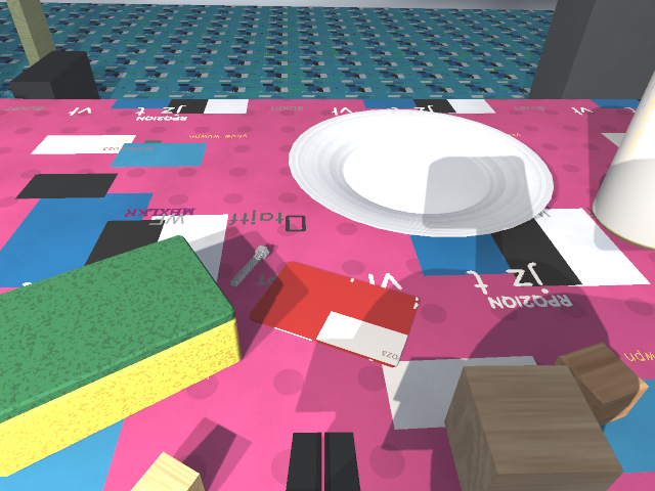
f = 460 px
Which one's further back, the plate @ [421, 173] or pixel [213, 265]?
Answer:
That would be the plate @ [421, 173].
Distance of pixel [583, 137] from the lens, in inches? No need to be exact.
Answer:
Close to 18 inches.
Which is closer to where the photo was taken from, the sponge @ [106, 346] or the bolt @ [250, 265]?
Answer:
That would be the sponge.
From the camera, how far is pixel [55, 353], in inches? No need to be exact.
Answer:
Looks like 7 inches.
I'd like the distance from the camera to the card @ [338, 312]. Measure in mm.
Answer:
The camera is 259 millimetres from the card @ [338, 312].
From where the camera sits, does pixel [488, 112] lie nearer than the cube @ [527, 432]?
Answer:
no
